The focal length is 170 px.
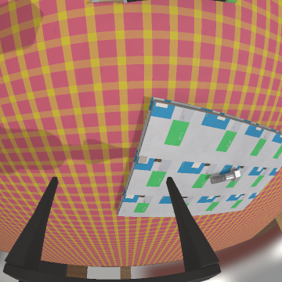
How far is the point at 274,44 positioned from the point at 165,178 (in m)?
0.17

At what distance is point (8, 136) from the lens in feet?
0.41

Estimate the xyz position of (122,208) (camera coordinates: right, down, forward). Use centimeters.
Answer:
(-2.0, 8.2, 19.2)

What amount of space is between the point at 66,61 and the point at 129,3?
0.189 ft

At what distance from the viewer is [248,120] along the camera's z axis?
0.15 m

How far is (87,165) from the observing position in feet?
0.52

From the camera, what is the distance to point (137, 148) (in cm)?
15.0

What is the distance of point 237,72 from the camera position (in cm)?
11.8

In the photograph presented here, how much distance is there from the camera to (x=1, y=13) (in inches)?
2.49

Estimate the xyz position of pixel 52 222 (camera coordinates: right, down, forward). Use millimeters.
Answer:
(-139, 135, 226)

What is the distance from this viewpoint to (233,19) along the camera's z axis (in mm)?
92

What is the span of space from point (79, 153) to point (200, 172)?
0.12 meters

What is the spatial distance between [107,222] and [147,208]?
8.1 centimetres

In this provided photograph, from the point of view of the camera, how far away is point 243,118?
14.7 cm

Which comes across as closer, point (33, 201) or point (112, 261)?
point (33, 201)

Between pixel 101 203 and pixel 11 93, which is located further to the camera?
pixel 101 203

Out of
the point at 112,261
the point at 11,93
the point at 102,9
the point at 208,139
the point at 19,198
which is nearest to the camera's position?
the point at 102,9
